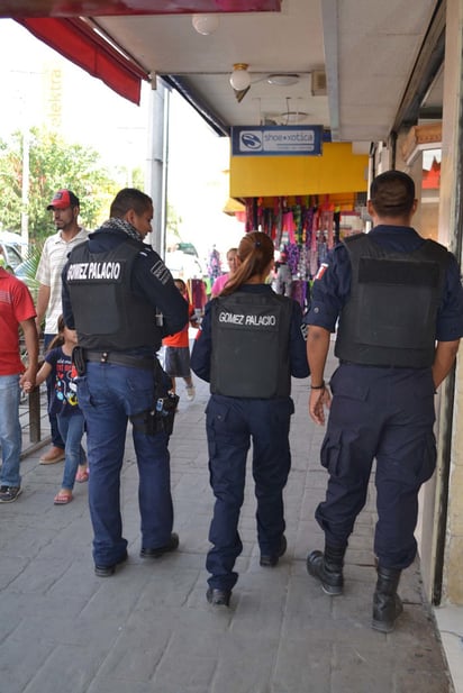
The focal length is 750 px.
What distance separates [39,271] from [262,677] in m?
4.02

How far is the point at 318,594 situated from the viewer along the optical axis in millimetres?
3803

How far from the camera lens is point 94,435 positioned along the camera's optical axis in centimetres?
402

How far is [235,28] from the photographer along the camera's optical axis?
7289 mm

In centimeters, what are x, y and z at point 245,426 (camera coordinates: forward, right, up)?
(371, 7, -39)

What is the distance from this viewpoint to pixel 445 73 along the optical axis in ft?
12.6

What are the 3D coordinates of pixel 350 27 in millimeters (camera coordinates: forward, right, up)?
(4406, 694, 1867)

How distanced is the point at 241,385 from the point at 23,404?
18.3ft

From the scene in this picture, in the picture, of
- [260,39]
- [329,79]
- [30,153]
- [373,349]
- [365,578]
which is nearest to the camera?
[373,349]

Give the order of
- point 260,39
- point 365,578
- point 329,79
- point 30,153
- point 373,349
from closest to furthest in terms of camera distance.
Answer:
point 373,349
point 365,578
point 329,79
point 260,39
point 30,153

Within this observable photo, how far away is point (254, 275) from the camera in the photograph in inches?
147

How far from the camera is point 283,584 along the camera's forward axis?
3.92 metres

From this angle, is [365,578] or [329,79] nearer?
[365,578]

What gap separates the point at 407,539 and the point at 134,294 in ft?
5.95

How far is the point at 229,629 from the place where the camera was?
3445mm

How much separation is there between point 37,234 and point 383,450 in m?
28.6

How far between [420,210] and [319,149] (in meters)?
4.52

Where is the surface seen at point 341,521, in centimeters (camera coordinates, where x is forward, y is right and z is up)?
(363, 53, -85)

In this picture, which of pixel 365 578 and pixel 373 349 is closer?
pixel 373 349

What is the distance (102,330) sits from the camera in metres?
3.95

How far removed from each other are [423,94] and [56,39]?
9.44 ft

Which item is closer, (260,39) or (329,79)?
(329,79)

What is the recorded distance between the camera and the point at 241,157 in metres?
12.4
